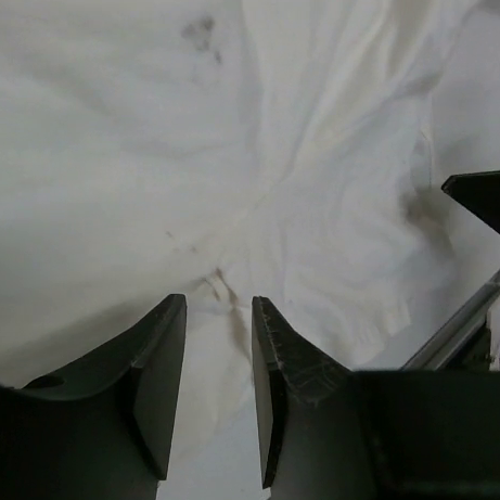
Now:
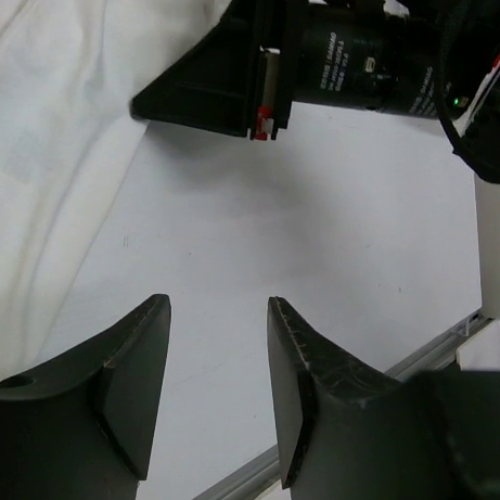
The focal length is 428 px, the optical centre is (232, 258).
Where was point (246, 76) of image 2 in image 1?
out of view
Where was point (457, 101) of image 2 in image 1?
moved
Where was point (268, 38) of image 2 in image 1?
out of view
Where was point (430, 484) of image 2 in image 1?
on the gripper
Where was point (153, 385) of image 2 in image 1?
on the gripper
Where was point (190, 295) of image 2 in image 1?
hidden
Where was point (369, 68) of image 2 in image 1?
out of view
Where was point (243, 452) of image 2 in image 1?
out of view
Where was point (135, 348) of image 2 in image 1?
on the gripper
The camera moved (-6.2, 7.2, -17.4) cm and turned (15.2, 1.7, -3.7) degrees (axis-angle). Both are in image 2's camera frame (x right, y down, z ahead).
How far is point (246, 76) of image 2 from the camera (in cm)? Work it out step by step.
Same point in image 1: out of view, so can't triangulate
Depth ≈ 25.7 cm
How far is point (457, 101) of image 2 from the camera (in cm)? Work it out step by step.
Same point in image 1: it moved, so can't triangulate
Depth ≈ 24.7 cm
